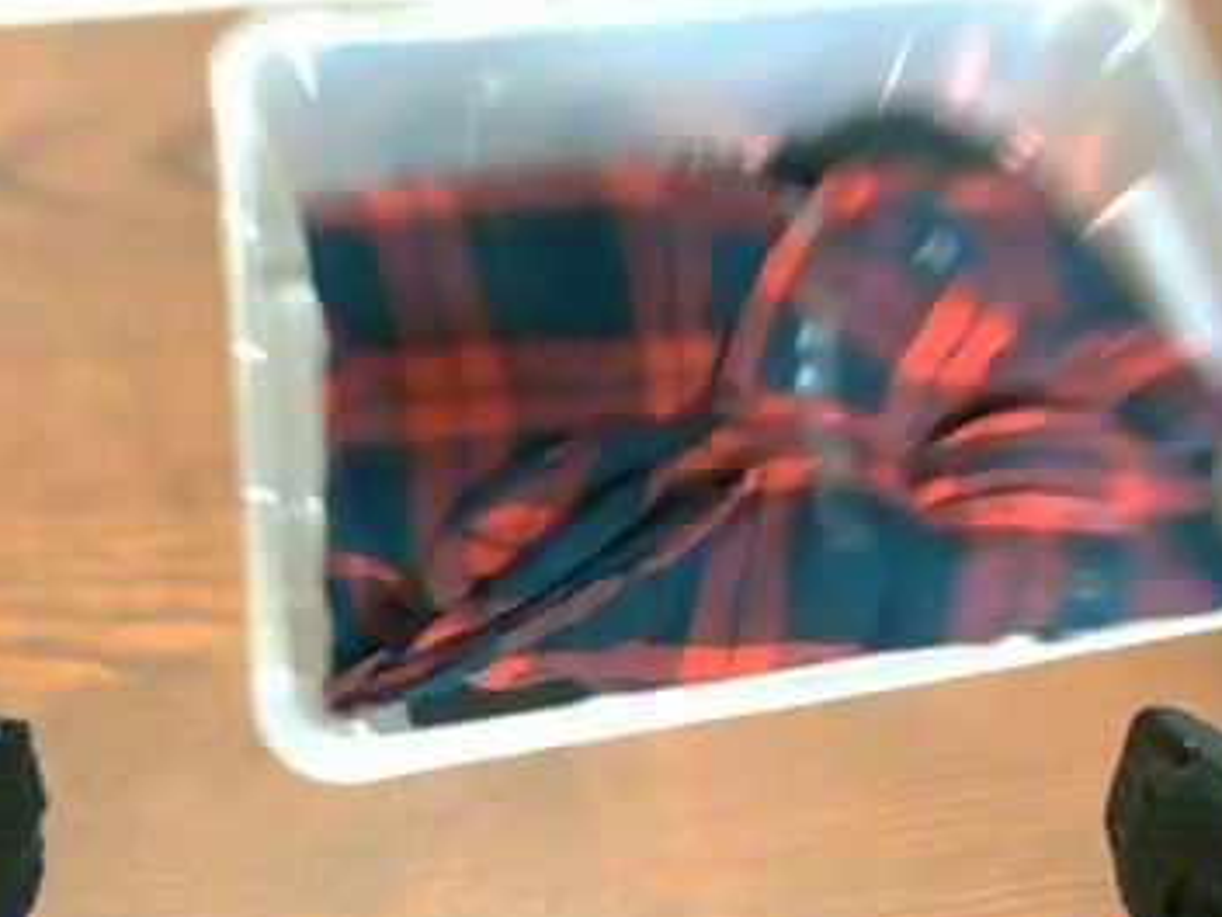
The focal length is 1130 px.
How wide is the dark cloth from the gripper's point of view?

16.2 cm

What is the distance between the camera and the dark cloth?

35.9 cm

